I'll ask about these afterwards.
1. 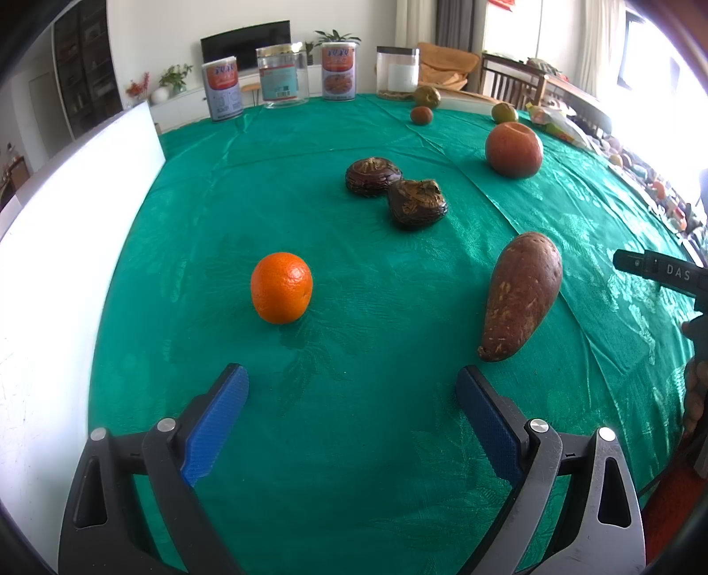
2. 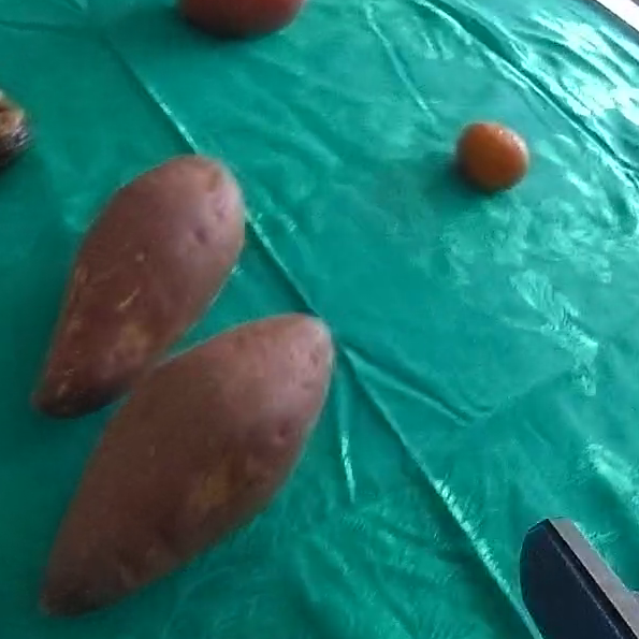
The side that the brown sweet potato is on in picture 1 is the right.
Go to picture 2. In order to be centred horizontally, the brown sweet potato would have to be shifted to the right.
